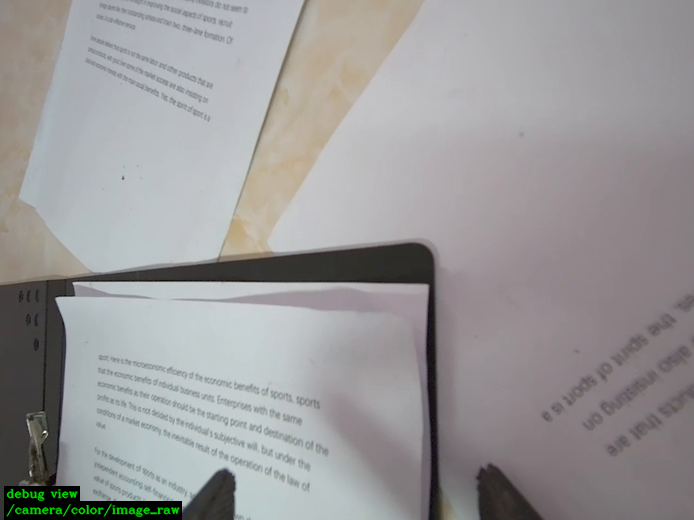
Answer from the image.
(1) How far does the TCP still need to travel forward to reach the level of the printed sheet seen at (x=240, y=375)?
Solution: 5.0 centimetres
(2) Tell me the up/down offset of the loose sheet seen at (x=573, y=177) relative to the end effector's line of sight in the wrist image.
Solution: 6.7 centimetres up
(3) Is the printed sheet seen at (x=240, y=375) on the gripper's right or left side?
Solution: left
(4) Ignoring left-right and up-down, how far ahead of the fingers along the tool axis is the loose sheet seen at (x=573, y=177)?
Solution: 2.9 centimetres
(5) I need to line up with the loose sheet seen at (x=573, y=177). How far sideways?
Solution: 5.5 centimetres to the right
